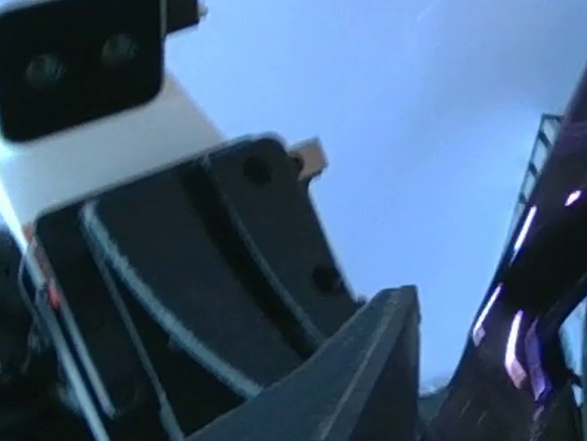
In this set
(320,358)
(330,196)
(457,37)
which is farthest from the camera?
(330,196)

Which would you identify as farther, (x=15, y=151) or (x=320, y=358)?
(x=15, y=151)

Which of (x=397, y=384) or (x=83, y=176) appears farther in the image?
(x=83, y=176)

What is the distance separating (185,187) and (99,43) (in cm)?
3.8

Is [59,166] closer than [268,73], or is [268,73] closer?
[59,166]

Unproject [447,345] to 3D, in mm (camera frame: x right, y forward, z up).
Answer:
(140, 856, -113)

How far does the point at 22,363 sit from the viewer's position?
0.290 meters

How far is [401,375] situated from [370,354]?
16 mm

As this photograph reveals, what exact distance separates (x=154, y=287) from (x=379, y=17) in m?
0.484

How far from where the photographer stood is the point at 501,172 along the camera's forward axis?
0.753 meters

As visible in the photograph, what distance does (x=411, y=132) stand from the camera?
2.385ft

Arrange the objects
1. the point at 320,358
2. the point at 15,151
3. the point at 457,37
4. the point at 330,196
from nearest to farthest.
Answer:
the point at 320,358, the point at 15,151, the point at 457,37, the point at 330,196

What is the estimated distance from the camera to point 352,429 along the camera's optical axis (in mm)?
103

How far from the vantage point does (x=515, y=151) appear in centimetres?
74.2

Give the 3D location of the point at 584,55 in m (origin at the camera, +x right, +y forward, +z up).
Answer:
(0.220, 0.693, 0.125)

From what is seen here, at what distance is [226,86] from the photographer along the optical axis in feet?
2.283

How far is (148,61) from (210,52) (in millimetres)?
441

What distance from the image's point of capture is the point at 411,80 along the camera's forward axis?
70.1 centimetres

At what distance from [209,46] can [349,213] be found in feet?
0.580

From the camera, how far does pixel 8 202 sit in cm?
24.3

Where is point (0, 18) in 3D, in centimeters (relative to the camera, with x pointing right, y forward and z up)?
(-6.0, 21.9, 4.3)

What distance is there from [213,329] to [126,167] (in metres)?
0.051

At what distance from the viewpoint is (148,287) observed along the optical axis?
0.221m
